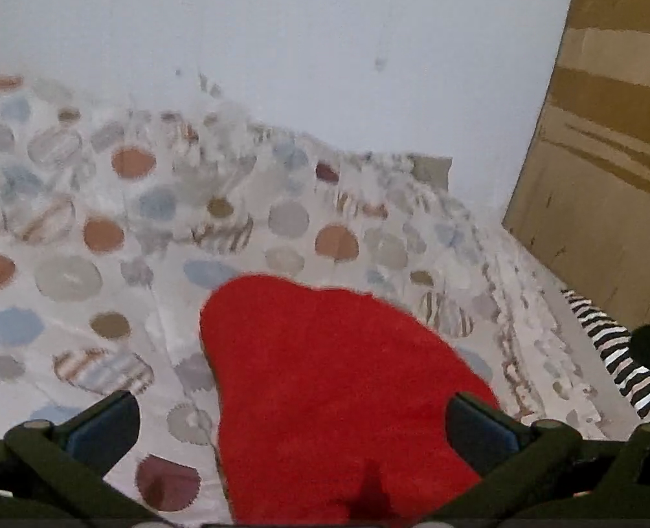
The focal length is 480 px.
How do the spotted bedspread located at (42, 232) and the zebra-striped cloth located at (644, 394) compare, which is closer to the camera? That's the spotted bedspread.
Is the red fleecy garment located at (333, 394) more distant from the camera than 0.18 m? Yes.
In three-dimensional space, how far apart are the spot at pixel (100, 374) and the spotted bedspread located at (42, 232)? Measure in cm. It comes to 20.9 cm.
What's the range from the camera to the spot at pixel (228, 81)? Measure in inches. The depth is 55.4 in.
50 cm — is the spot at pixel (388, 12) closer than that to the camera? No.
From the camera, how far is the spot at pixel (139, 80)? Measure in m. 1.364 m from the camera.
